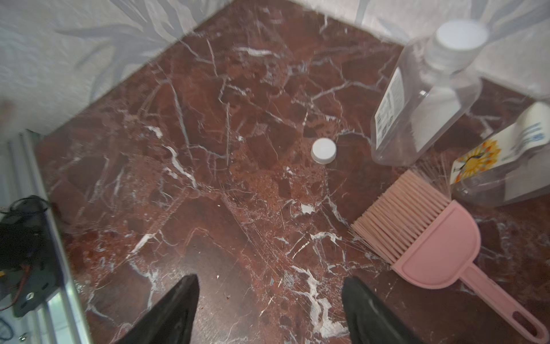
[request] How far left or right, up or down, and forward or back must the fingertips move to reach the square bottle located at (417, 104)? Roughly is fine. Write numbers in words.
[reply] Right by six inches, up by two inches, forward by six inches.
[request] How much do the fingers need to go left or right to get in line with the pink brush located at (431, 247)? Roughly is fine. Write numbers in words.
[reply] Right by eight inches.
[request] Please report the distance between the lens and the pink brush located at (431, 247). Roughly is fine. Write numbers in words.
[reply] Ten inches.
